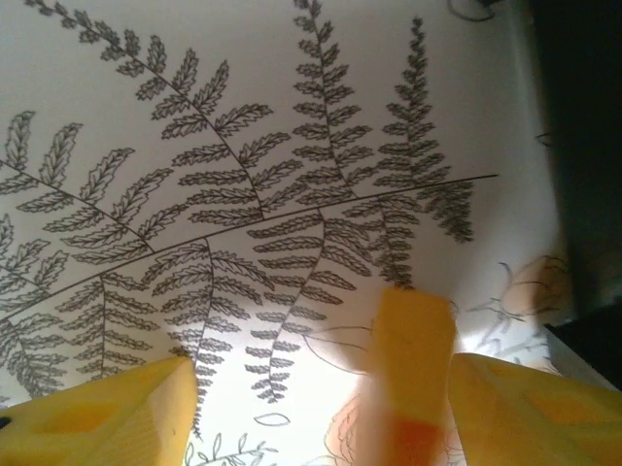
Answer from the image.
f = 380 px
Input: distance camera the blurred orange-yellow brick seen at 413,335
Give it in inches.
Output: 3.5 inches
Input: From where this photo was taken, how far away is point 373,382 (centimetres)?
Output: 9.5 centimetres
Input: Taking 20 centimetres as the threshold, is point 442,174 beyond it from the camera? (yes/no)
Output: No
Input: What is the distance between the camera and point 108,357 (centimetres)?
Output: 8.9 centimetres
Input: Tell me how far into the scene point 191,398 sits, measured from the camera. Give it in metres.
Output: 0.091 metres
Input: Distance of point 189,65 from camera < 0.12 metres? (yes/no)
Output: Yes
